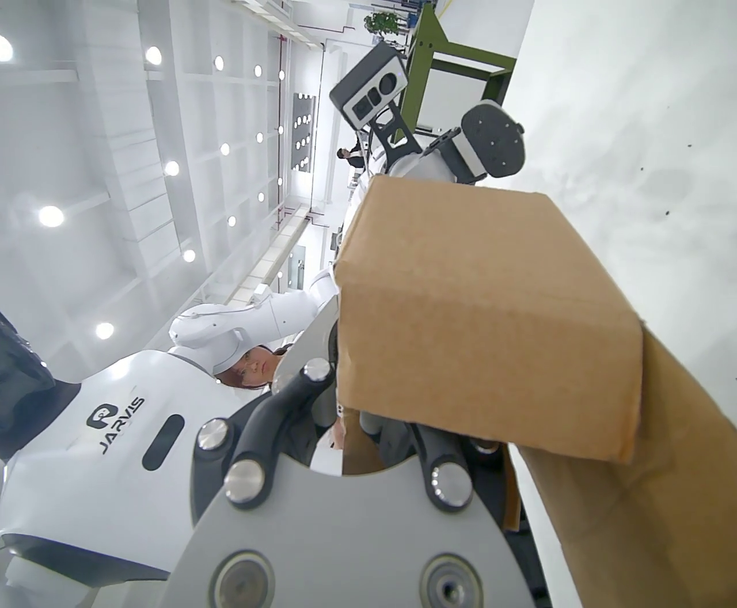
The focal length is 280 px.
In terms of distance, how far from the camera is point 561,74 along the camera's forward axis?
0.330 m

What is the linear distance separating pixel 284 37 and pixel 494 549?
27.309ft

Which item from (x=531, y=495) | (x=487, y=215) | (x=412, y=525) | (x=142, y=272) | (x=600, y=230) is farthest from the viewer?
(x=142, y=272)

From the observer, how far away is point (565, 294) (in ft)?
0.210

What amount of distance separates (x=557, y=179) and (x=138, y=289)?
4.901 m

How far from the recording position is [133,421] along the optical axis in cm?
31.8

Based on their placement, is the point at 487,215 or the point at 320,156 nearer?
the point at 487,215

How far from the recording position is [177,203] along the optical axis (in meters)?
4.427

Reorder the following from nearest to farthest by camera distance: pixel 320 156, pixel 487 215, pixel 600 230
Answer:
1. pixel 487 215
2. pixel 600 230
3. pixel 320 156

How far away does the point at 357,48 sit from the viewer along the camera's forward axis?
17.796 feet

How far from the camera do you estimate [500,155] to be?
19.7 cm

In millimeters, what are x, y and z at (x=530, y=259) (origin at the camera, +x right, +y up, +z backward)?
(49, 8, -75)

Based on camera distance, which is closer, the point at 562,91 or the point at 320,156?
the point at 562,91

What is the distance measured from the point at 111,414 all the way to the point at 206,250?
5.267 meters

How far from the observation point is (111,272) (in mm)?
3540

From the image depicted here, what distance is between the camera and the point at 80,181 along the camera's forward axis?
3.092m

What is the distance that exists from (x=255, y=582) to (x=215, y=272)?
5754 millimetres

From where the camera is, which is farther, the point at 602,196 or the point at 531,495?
the point at 531,495

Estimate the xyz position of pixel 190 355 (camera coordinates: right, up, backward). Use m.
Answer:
(-0.301, -0.123, -0.494)

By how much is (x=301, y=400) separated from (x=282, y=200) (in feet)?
24.504

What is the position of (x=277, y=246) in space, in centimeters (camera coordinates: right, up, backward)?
(-185.5, 98.6, -646.7)

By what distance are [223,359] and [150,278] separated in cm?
445.0

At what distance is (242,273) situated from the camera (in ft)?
19.437
